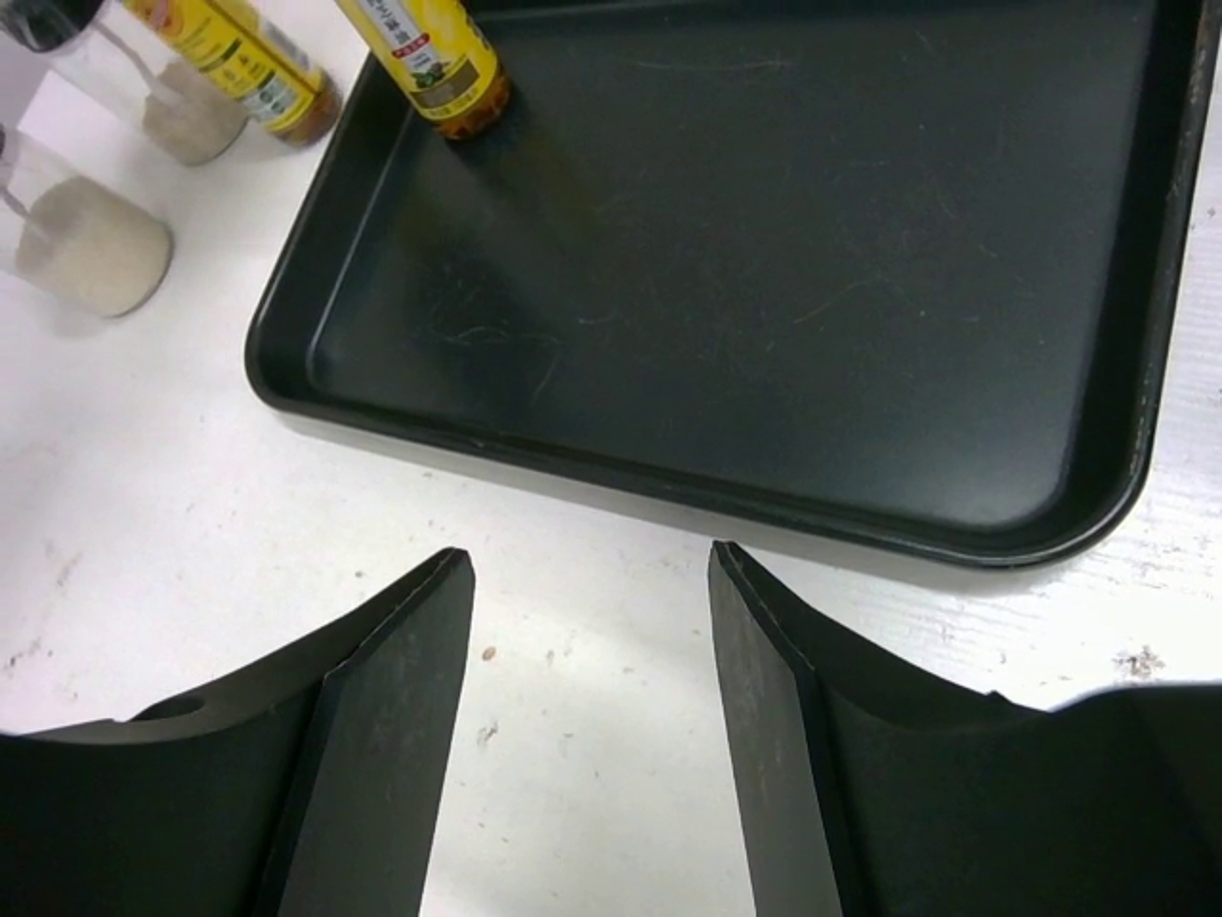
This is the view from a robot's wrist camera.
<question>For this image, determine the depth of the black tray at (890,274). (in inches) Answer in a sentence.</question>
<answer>It's 10.1 inches away.</answer>
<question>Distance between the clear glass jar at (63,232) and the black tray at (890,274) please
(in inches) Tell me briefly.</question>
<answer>Best guess: 15.3 inches.</answer>
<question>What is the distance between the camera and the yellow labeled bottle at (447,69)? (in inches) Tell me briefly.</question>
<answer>Close to 12.6 inches.</answer>
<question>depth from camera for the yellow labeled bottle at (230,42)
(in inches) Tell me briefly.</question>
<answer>Estimated at 13.6 inches.</answer>
